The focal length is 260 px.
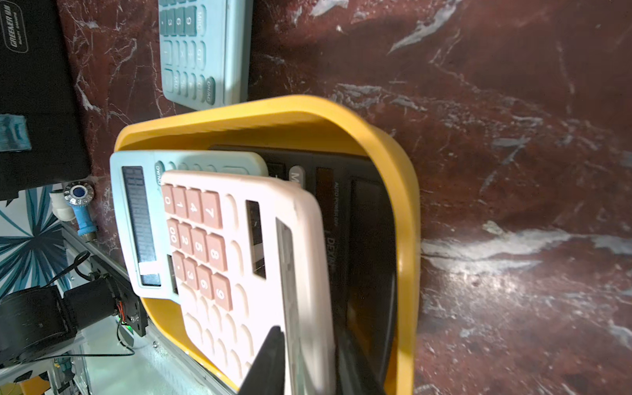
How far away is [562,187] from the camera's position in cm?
11.8

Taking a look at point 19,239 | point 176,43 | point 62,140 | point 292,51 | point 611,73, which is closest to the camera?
point 611,73

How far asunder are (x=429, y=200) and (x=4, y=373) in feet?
2.755

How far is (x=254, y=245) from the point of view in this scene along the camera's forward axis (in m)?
0.128

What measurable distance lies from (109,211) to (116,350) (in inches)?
11.77

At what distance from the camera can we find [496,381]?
14.9 cm

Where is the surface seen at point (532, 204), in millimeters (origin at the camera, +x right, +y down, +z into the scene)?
(99, 3, 124)

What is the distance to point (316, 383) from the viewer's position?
0.281 feet

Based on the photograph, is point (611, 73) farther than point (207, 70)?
No

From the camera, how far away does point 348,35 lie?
0.505 ft

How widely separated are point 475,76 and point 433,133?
0.096 ft

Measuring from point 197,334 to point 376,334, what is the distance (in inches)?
4.61

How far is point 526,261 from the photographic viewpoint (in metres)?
0.130

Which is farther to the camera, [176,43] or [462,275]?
[176,43]

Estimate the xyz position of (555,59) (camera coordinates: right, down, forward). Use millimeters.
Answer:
(98, -53, 110)

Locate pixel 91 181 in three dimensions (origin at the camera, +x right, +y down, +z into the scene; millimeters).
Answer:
(-388, -26, 441)

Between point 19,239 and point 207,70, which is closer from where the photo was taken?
point 207,70

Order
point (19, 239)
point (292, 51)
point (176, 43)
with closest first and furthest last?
1. point (292, 51)
2. point (176, 43)
3. point (19, 239)

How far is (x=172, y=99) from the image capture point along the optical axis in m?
0.236

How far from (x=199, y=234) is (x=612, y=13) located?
7.93 inches

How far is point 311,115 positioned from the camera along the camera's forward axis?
0.106 m

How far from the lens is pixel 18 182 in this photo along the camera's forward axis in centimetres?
35.3

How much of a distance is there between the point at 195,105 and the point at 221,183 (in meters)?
0.113
